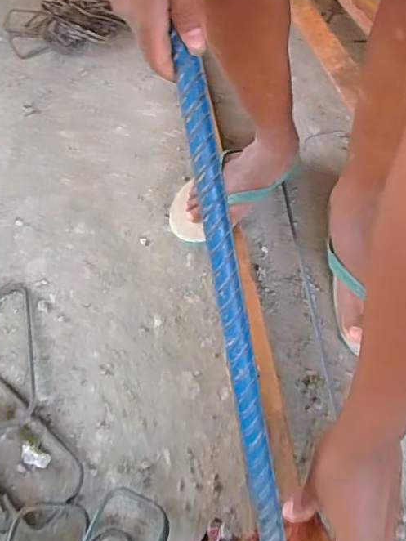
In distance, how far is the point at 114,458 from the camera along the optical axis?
61.8 cm

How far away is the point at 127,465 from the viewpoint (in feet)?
2.011

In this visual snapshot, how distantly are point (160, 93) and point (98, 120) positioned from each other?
0.483 ft

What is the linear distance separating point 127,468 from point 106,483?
0.027 metres

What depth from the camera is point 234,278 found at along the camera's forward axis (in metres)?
0.378

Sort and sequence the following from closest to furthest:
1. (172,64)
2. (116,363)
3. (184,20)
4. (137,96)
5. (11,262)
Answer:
(184,20) → (172,64) → (116,363) → (11,262) → (137,96)

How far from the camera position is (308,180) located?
835 mm

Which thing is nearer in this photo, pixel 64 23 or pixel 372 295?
pixel 372 295

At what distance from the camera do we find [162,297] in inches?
28.65

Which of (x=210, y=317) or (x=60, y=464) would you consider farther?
(x=210, y=317)

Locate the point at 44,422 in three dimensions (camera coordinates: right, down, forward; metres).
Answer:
(-0.195, 0.174, 0.640)

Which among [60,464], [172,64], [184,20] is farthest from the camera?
[60,464]

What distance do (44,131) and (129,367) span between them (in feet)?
1.817

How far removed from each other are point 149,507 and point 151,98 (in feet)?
2.406

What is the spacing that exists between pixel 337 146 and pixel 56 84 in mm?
656

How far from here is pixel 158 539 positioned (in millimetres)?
562

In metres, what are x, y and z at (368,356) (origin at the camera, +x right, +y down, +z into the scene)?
(0.118, 0.055, 0.356)

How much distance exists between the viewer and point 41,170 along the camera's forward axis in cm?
88.8

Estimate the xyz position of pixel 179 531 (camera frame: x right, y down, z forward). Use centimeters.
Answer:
(-2.4, 26.2, 57.6)

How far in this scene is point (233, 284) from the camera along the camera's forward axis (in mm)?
380

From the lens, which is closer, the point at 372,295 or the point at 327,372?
the point at 372,295

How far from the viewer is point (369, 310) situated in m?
0.350

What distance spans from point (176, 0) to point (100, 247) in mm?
538
